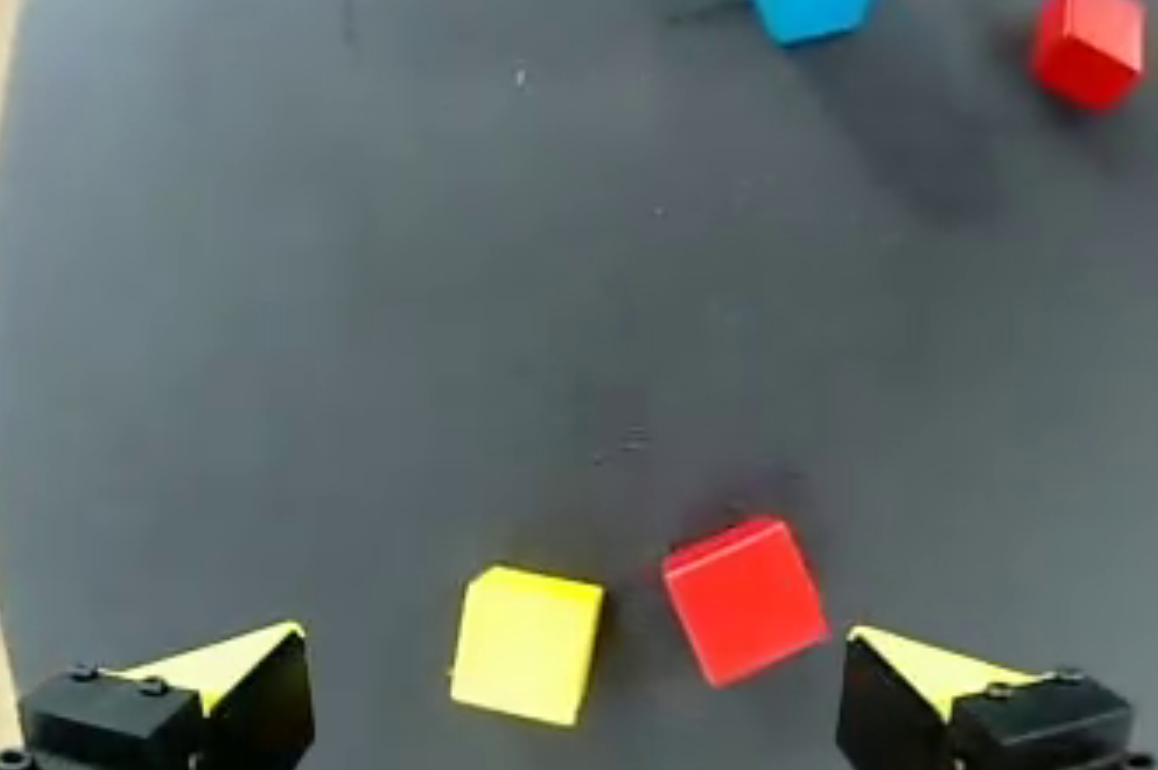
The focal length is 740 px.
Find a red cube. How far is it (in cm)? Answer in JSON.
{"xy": [743, 596], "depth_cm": 16.0}
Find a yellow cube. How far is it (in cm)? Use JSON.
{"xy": [526, 624], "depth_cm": 16.5}
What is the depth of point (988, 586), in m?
0.178
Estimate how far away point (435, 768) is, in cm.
19.1
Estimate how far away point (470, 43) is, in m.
0.221
